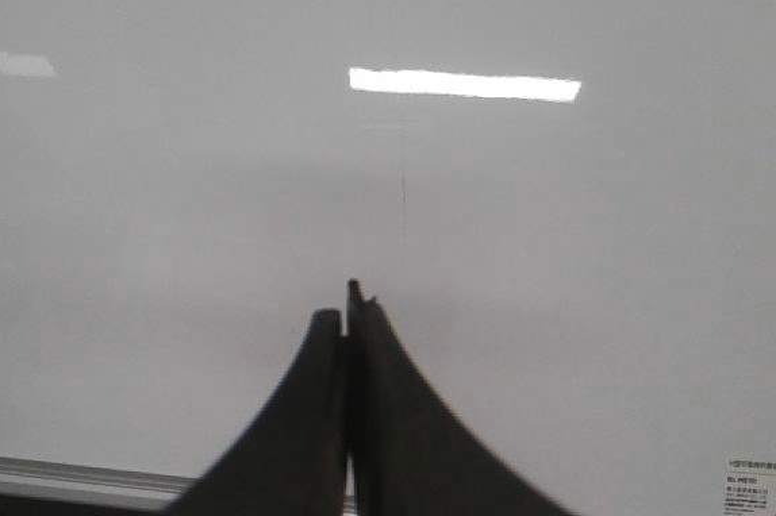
Operator: gripper to the small label at <749, 491> move?? left right up down fwd back
Roughly is fine.
Robot: right 19 cm / down 18 cm / forward 15 cm
Operator: Determine the axial distance between the fingertips and the whiteboard at <115, 207>. Roughly is fine.
Robot: 20 cm
Operator: Tell me the sideways distance I'd have to cover to line up with the whiteboard at <115, 207>. Roughly is fine.
Robot: left 11 cm
